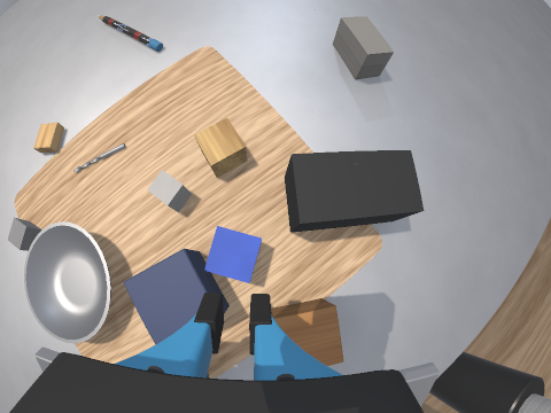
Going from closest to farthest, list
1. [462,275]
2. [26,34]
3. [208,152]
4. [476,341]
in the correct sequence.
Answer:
1. [208,152]
2. [462,275]
3. [26,34]
4. [476,341]

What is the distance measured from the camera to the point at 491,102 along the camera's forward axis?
254 mm

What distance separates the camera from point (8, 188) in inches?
7.58

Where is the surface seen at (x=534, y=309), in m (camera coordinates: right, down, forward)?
(0.545, 0.211, 0.350)

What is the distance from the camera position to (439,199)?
0.219 meters

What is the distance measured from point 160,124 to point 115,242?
109mm

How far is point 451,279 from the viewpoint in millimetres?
205

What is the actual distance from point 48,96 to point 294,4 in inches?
12.33

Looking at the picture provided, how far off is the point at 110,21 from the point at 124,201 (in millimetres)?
240

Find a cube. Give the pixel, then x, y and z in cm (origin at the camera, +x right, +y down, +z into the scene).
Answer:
(312, 328), at (2.3, 7.4, 15.2)

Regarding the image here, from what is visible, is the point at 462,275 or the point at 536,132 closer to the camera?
the point at 462,275

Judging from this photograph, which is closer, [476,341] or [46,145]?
[46,145]

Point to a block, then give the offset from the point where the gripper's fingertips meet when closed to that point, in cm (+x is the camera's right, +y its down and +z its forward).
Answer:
[171,293], offset (-4.3, 0.3, 2.5)

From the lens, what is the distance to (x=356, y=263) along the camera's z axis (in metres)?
0.201

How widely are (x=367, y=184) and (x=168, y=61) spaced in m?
0.224

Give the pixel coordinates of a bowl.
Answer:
(68, 282)

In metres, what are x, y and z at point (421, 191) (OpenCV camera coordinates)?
(0.132, -0.014, 0.219)

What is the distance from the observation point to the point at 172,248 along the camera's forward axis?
0.637 ft

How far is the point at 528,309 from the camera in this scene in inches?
14.37

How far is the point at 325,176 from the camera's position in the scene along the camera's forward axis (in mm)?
164
